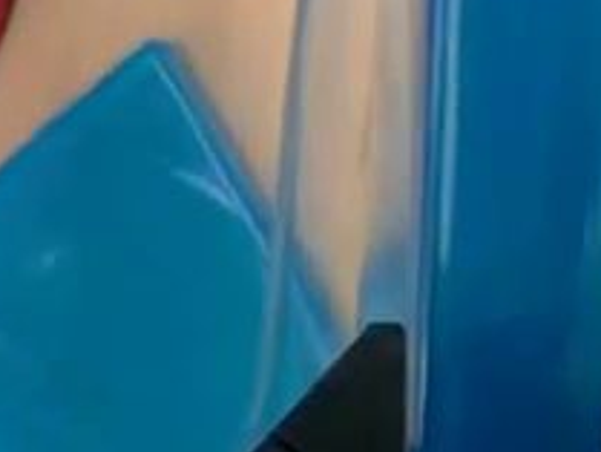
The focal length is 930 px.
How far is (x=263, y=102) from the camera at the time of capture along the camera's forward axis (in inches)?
10.51

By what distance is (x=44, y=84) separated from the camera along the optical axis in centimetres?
29.2

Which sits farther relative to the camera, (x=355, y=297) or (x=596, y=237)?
(x=355, y=297)

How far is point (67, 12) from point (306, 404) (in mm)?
234

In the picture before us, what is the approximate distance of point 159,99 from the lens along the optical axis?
0.27 m

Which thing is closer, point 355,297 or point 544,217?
point 544,217

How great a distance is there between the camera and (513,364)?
2.21 inches

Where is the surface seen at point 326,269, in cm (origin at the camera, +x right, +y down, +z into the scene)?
(0.7, 1.2, 26.2)

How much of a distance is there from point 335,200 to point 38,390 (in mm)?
113

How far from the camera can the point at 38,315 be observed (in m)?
0.29

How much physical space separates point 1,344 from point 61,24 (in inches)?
4.03

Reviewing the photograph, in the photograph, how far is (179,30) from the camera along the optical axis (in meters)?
0.27

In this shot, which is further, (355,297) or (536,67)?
(355,297)

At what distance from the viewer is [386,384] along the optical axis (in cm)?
8.4

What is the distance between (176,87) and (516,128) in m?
0.22

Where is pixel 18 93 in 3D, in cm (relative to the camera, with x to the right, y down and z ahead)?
(-8.9, -4.2, 29.6)

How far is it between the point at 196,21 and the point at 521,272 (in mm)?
230

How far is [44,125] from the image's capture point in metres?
0.29

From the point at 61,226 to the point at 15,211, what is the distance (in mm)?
18

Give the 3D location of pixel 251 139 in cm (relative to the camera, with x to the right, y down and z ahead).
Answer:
(-1.4, -2.5, 26.9)

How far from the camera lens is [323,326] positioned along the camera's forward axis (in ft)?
0.86
